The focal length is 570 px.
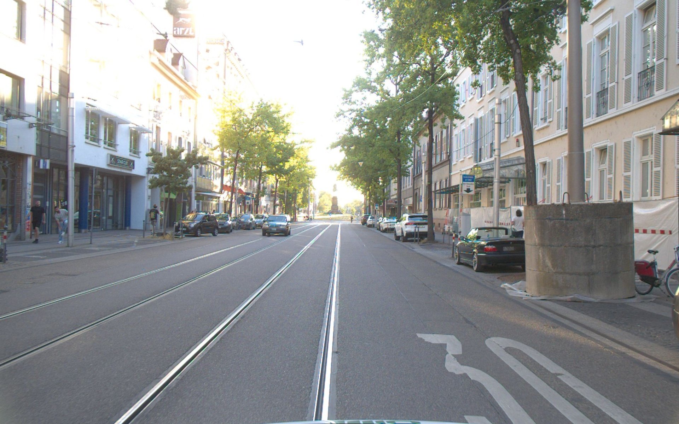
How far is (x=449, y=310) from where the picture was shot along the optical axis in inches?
368

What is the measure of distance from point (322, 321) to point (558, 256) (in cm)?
558

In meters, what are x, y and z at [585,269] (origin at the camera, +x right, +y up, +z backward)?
(4.73, -1.14, -11.25)

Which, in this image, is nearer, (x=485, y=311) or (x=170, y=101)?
(x=485, y=311)

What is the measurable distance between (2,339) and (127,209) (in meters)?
34.5

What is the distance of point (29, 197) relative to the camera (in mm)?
24967

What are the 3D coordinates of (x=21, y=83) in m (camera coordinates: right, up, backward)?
(-13.81, 5.08, -24.33)

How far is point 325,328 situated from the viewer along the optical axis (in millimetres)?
7736

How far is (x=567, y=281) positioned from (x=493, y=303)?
211cm

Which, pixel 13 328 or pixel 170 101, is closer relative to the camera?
pixel 13 328

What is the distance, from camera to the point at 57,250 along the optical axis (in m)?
21.0

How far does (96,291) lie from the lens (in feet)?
34.5

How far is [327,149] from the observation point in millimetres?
50560

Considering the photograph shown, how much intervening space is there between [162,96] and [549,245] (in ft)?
122

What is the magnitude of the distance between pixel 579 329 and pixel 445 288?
429cm

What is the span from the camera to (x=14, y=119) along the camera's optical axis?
23.1 m

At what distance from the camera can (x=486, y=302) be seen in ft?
34.1

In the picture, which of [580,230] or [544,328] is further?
[580,230]

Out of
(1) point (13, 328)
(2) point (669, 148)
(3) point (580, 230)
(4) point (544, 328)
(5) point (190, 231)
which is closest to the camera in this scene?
(1) point (13, 328)

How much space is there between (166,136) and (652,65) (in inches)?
1392

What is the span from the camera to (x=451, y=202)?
158ft

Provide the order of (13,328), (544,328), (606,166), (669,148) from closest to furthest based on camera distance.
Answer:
(13,328), (544,328), (669,148), (606,166)

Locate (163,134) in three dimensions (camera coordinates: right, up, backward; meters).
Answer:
(-13.80, 5.38, -43.31)
